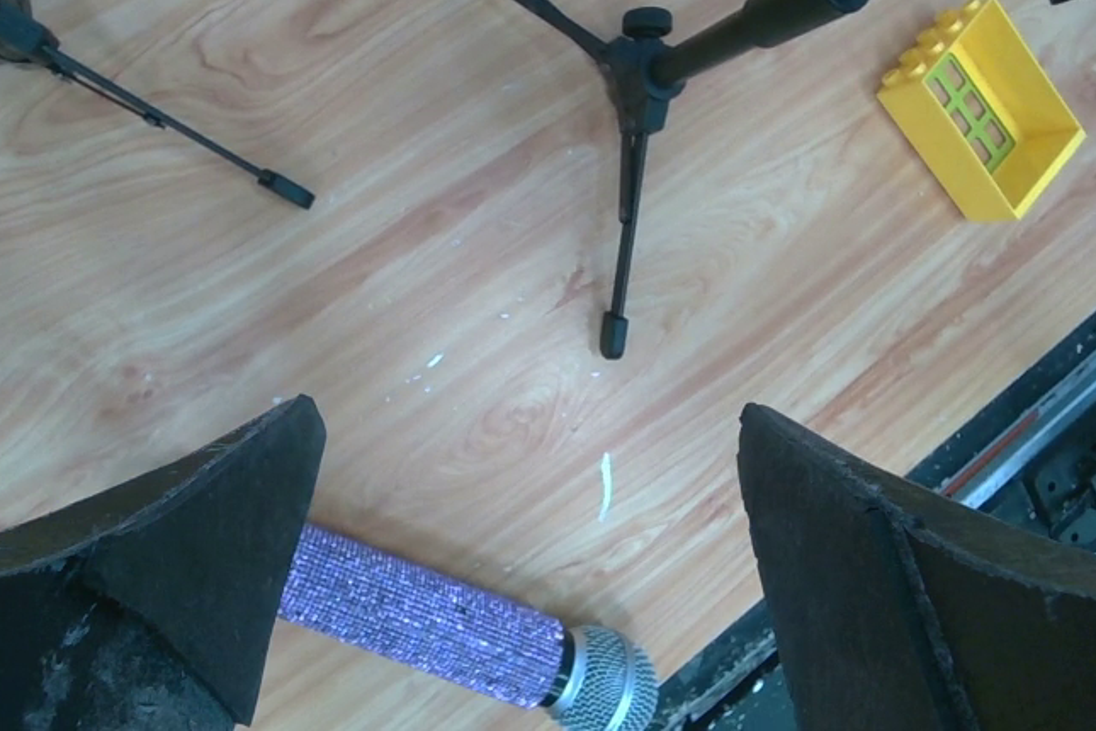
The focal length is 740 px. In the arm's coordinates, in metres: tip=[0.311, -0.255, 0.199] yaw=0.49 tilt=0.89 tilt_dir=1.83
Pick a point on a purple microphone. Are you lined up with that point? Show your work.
Purple microphone: at (371, 599)
Where the gripper would land if lowered straight down: (411, 353)
Error right in the image ≈ -0.020 m
Error up in the image ≈ -0.098 m
Image right, in the arm's axes = (cos(yaw), sin(yaw)) = (cos(0.49), sin(0.49)) = (0.882, 0.471)
Image up, in the arm's axes = (-sin(yaw), cos(yaw)) = (-0.471, 0.882)
Move = error right × image right + error up × image up = -0.020 × (0.882, 0.471) + (-0.098) × (-0.471, 0.882) = (0.029, -0.096) m
Goal = tip + move = (0.311, -0.255) + (0.029, -0.096) = (0.340, -0.351) m
Distance to move = √(0.029² + (-0.096)²) = 0.100 m
Lined up (within 0.02 m)? 0.100 ≥ 0.02, so no
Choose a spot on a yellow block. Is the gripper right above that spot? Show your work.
Yellow block: at (971, 101)
Where the gripper would land if lowered straight down: (411, 353)
Error right in the image ≈ 0.311 m
Error up in the image ≈ 0.140 m
Image right, in the arm's axes = (cos(yaw), sin(yaw)) = (cos(0.49), sin(0.49)) = (0.882, 0.471)
Image up, in the arm's axes = (-sin(yaw), cos(yaw)) = (-0.471, 0.882)
Move = error right × image right + error up × image up = 0.311 × (0.882, 0.471) + 0.140 × (-0.471, 0.882) = (0.208, 0.270) m
Goal = tip + move = (0.311, -0.255) + (0.208, 0.270) = (0.519, 0.015) m
Distance to move = √(0.208² + 0.270²) = 0.341 m
Lined up (within 0.02 m)? 0.341 ≥ 0.02, so no
